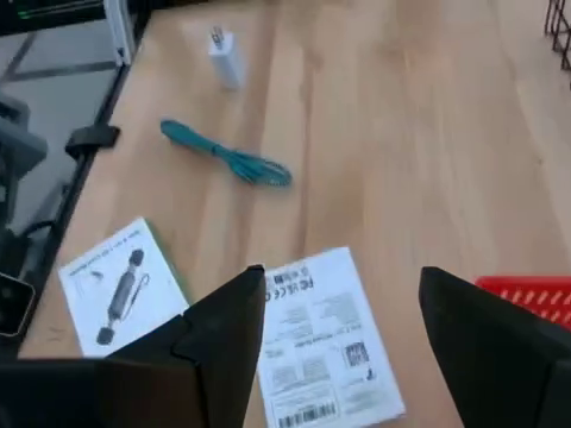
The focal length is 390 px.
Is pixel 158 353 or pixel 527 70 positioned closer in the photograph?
pixel 158 353

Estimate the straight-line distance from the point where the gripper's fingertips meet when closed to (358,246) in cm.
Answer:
19.1

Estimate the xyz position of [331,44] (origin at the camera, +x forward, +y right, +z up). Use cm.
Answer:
(42.3, 5.1, 18.6)

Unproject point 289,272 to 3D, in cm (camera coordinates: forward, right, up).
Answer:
(28.1, 0.3, -4.3)

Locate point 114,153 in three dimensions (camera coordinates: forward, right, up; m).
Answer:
(0.410, -0.177, 0.062)

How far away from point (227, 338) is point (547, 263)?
0.267 metres

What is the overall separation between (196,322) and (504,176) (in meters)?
0.298

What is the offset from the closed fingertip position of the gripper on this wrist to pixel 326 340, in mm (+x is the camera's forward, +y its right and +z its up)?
(143, 11, -64)

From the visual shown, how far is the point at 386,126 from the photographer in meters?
0.348

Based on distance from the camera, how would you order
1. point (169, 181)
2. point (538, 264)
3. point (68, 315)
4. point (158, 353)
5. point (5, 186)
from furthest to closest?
point (5, 186) > point (169, 181) > point (68, 315) > point (538, 264) > point (158, 353)

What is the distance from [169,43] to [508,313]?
0.517m

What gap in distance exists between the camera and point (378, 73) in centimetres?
38.5

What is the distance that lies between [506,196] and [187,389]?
0.979ft

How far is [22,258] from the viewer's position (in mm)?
338

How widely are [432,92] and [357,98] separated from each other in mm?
70

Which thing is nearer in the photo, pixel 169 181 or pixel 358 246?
pixel 358 246

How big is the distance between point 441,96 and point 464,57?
0.190 feet

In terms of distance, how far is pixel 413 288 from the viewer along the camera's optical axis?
270 mm

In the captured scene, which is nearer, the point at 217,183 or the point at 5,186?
the point at 217,183

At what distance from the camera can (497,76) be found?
0.349 meters

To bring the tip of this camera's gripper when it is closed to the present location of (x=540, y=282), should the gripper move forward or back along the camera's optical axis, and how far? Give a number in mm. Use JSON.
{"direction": "forward", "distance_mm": 92}

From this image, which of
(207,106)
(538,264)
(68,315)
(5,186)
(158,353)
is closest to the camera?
(158,353)

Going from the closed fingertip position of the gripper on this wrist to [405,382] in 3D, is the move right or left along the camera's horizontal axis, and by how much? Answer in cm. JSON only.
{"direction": "right", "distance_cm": 6.0}

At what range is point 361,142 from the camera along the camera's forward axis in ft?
1.133

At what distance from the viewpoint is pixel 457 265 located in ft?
0.886

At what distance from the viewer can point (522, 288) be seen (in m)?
0.206

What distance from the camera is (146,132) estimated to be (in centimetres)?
41.5
